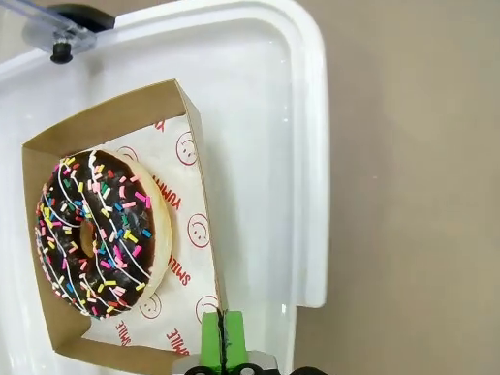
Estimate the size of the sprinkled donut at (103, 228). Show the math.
Real span ≈ 9.1 cm
Edges: (81, 153), (124, 310)
Span in pixels = √((124 − 81)² + (310 − 153)²) = 163 px
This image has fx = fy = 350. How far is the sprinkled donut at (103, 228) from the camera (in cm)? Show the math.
Depth = focal length × real span ÷ span in pixels = 350 × 9.1 ÷ 163 = 19.5 cm
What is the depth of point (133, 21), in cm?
19.0
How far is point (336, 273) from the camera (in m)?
0.198
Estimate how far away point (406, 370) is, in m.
0.189
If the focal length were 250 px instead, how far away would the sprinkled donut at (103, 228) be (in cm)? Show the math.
Depth = focal length × real span ÷ span in pixels = 250 × 9.1 ÷ 163 = 14.0 cm
